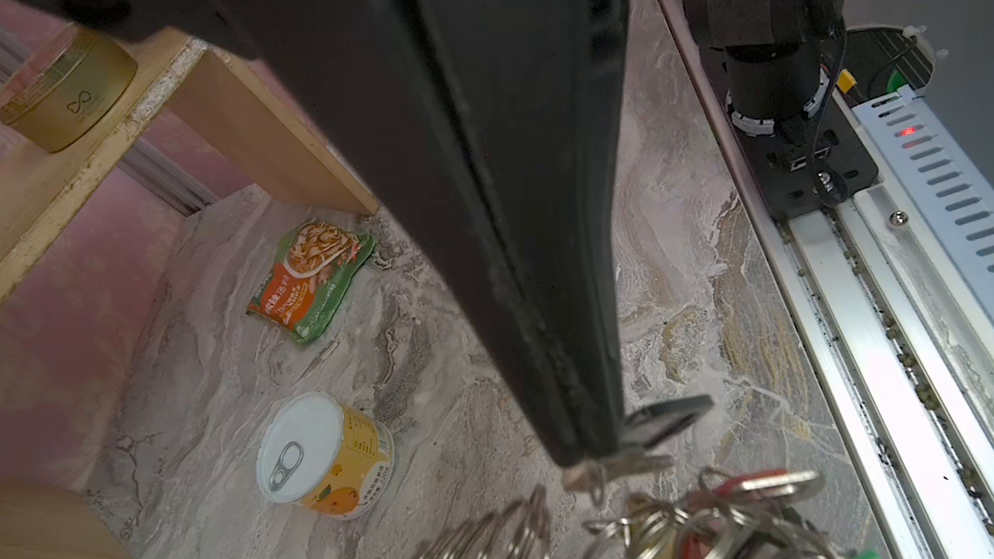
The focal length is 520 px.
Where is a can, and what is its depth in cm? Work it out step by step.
Location: (326, 455)
Endpoints: (267, 431), (383, 491)
Span in pixels = √((383 − 267)² + (491 − 431)²) = 131 px
True span ≈ 9.4 cm
Distance from the camera = focal length × true span / span in pixels = 520 × 9.4 / 131 = 37.3 cm
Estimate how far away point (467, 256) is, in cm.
6.3
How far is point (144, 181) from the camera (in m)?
0.737
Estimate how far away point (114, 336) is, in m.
0.649
